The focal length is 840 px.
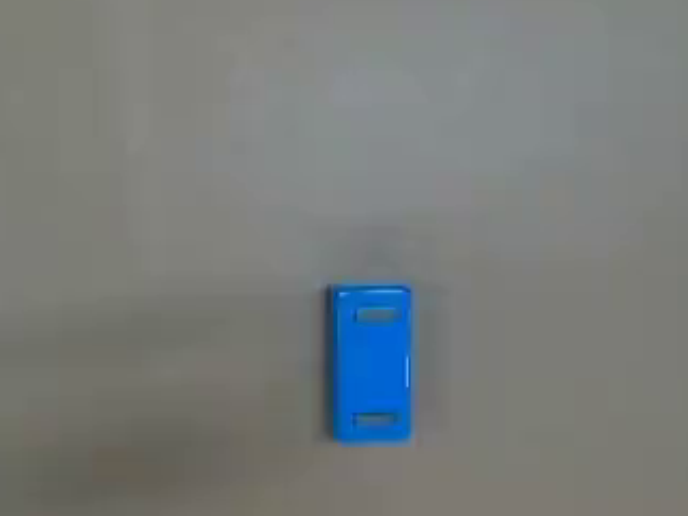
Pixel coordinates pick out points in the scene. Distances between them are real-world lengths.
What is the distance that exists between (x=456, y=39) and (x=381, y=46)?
2.05 inches

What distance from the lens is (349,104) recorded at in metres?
0.582

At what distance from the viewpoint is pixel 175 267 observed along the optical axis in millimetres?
578

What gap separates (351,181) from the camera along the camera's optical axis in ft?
1.921

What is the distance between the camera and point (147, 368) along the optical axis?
0.581m

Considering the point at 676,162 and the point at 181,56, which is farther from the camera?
the point at 676,162

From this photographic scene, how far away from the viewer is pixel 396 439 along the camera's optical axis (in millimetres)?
576

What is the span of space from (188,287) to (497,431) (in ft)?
0.812

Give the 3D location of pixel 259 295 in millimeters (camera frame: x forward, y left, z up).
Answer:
(585, 60, -27)

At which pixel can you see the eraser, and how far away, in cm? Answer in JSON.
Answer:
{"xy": [368, 362], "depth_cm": 56.7}

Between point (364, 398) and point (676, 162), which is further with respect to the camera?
point (676, 162)

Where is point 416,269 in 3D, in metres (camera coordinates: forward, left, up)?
(0.594, -0.050, -0.009)

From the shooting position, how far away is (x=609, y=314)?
61.0 centimetres

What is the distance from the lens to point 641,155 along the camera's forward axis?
0.604 m

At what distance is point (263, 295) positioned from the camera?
0.585m

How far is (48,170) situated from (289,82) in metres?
0.175

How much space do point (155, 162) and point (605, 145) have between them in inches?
12.37
